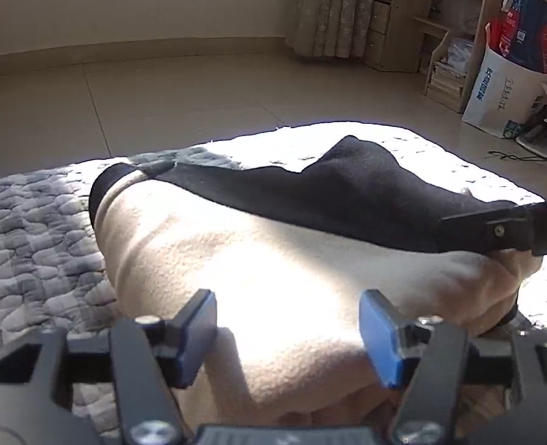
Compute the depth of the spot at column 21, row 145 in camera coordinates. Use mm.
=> Roughly 1224 millimetres from the viewpoint.
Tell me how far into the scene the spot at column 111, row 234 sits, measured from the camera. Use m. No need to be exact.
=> Roughly 0.22 metres from the viewpoint.
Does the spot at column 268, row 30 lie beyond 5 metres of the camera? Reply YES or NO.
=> NO.
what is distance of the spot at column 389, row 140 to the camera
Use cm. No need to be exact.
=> The depth is 45 centimetres.
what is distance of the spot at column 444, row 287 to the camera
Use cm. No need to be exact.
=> The depth is 16 centimetres.
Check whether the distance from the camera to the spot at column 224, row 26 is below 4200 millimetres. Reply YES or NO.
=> YES.
